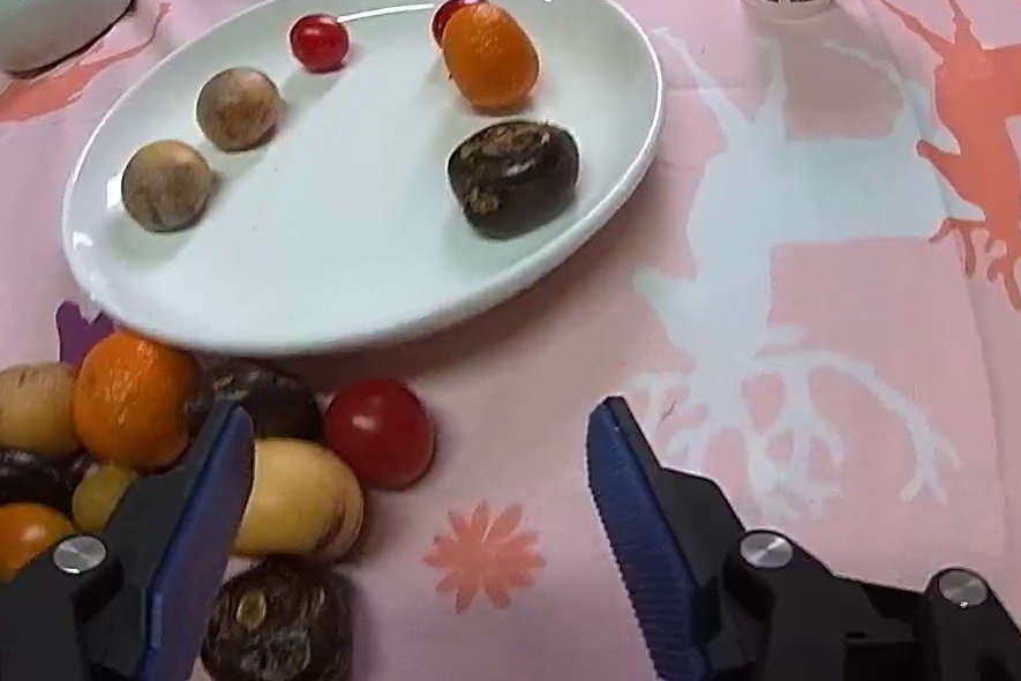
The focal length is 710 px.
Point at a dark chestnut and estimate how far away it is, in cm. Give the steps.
Pixel: (513, 176)
Opposite edges: (460, 204), (576, 144)
Span in pixels = √((576 − 460)² + (204 − 144)²) = 131 px
Actual span ≈ 4.5 cm
Depth = focal length × actual span / span in pixels = 710 × 4.5 / 131 = 24.4 cm
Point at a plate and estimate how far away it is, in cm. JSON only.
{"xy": [333, 238], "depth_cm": 27.3}
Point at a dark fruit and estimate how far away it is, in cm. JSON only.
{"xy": [276, 640], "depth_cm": 15.3}
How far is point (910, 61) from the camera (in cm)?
26.6
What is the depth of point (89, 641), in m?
0.063
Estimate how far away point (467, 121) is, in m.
0.305
